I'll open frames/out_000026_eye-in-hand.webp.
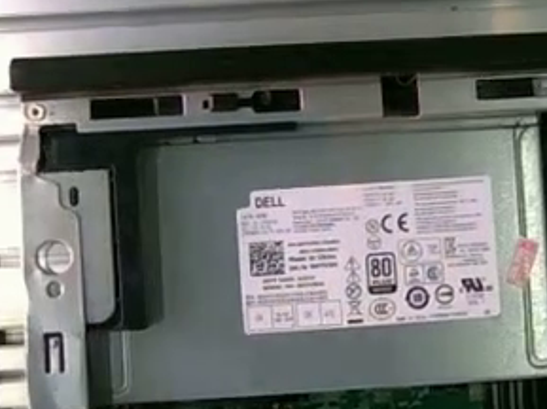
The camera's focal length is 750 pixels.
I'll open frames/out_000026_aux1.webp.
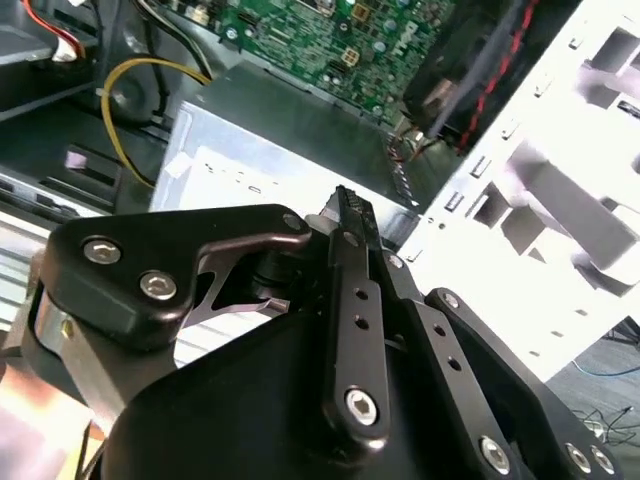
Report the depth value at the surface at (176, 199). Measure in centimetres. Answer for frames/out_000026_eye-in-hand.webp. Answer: 22.4
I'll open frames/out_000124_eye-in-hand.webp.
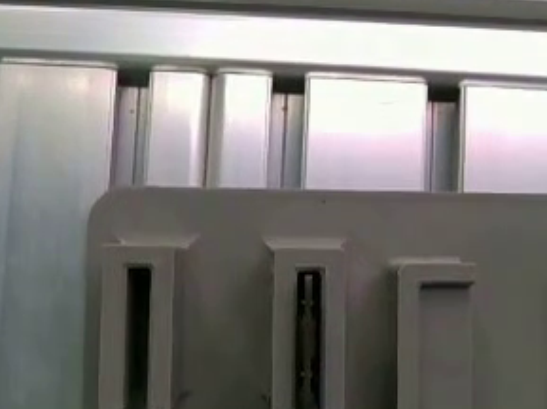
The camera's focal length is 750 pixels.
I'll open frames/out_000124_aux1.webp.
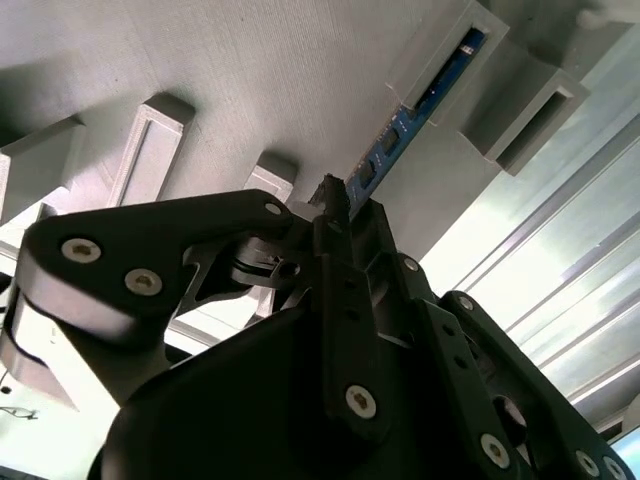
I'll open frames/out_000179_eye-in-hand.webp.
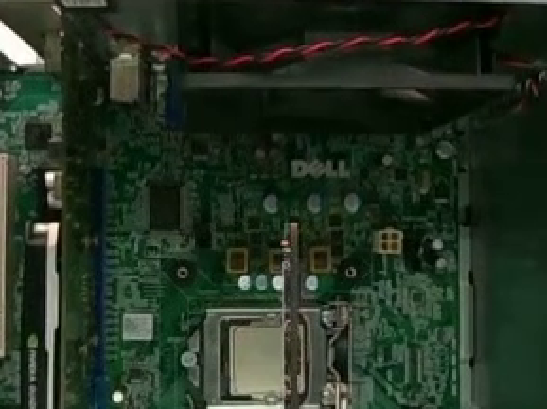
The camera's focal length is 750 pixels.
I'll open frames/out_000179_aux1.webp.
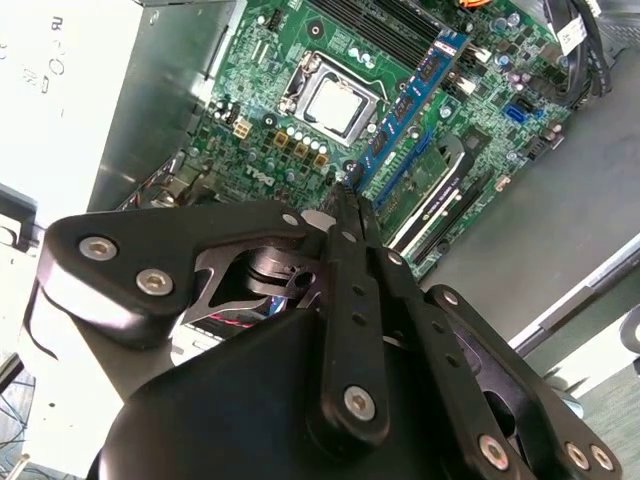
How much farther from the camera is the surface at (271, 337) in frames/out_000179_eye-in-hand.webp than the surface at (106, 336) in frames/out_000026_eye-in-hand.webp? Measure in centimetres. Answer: 11.1
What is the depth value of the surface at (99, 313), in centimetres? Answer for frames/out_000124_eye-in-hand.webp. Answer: 18.0
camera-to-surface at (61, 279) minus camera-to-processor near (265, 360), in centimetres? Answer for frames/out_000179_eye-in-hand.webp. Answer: -7.0
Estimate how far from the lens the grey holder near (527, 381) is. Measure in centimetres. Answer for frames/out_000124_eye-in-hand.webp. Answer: 18.0
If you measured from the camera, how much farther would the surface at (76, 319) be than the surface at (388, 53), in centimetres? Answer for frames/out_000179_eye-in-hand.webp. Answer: 7.9
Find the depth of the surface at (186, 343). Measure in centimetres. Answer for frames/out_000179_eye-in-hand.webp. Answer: 33.2
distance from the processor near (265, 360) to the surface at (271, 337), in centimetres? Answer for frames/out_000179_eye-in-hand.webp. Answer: 1.0
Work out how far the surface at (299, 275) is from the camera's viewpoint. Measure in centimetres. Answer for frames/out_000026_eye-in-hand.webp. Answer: 22.5
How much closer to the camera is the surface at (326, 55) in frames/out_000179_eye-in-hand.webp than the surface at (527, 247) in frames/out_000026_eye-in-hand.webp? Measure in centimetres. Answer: 3.3
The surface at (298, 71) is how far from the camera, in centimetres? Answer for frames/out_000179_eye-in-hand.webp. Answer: 19.5
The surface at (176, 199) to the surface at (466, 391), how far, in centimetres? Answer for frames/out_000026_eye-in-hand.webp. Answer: 21.2
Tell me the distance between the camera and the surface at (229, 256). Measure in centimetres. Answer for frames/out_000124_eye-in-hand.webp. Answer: 17.9
